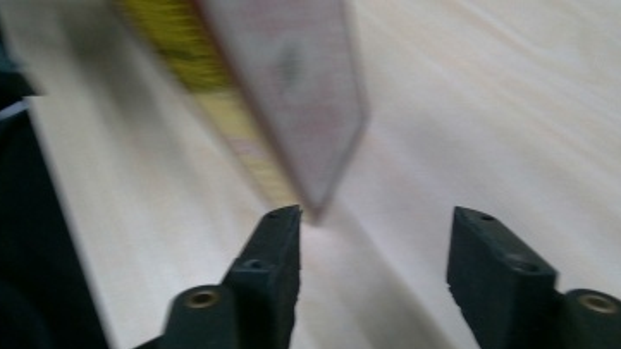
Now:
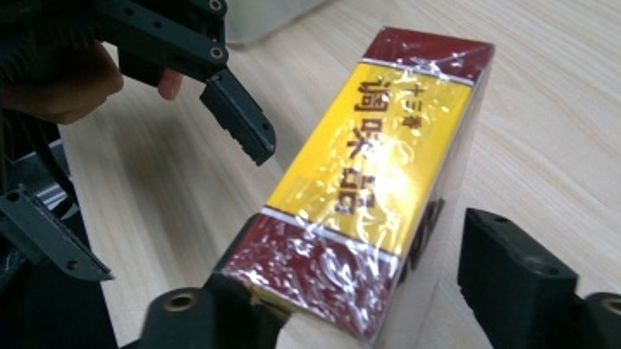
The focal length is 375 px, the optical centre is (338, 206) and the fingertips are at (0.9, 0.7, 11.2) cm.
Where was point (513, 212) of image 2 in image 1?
[446, 58]
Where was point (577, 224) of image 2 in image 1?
[506, 63]
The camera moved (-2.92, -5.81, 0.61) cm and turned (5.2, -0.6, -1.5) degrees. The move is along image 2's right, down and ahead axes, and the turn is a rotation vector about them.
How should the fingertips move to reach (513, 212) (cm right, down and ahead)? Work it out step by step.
Same point in image 1: (446, 58)
Lens distortion: small
Without the rotation = (446, 58) rotated by (-5.2, 0.6, 1.5) degrees = (450, 98)
Shift in y = 98 - 212 = -114 px
Pixels from centre = 98 - 206 = -108 px
Depth = (focal length * move down - pixels from centre * move ahead) / shift = (375 * (-5.81) - (-108) * 0.61) / (-114) = (-2178.75 - (-65.88)) / (-114) = -2112.87 / (-114) = 18.5 cm
Right of the camera = (x - centre x) * depth / focal length = (513 - 338) * 18.5 / 375 = 8.6 cm
Down from the camera = (y - centre y) * depth / focal length = (212 - 206) * 18.5 / 375 = 0.3 cm
Offset = (right, down, depth) - fingertips = (8.6, 0.3, 18.5) - (0.9, 0.7, 11.2) = (7.7, -0.4, 7.3) cm
Would closing now pinch that exact spot? no
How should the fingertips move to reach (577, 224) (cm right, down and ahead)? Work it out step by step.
Same point in image 1: (506, 63)
Lens distortion: small
Without the rotation = (506, 63) rotated by (-5.2, 0.6, 1.5) degrees = (509, 105)
Shift in y = 105 - 224 = -119 px
Pixels from centre = 105 - 206 = -101 px
Depth = (focal length * move down - pixels from centre * move ahead) / shift = (375 * (-5.81) - (-101) * 0.61) / (-119) = (-2178.75 - (-61.61)) / (-119) = -2117.14 / (-119) = 17.8 cm
Right of the camera = (x - centre x) * depth / focal length = (577 - 338) * 17.8 / 375 = 11.3 cm
Down from the camera = (y - centre y) * depth / focal length = (224 - 206) * 17.8 / 375 = 0.9 cm
Offset = (right, down, depth) - fingertips = (11.3, 0.9, 17.8) - (0.9, 0.7, 11.2) = (10.4, 0.2, 6.6) cm
Would closing now pinch that exact spot? no
